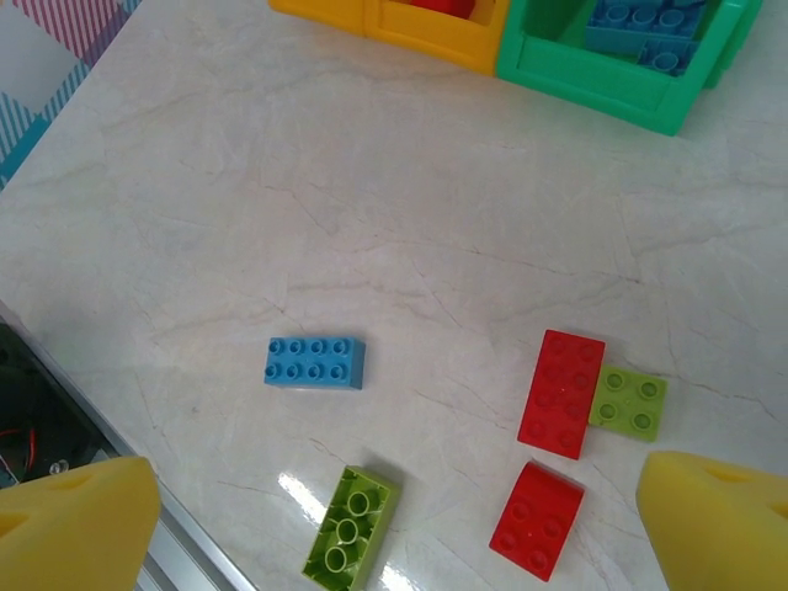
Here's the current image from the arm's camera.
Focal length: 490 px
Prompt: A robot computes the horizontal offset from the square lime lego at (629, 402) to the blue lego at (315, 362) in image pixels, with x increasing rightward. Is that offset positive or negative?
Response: negative

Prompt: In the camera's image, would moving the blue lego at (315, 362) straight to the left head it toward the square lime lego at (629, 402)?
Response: no

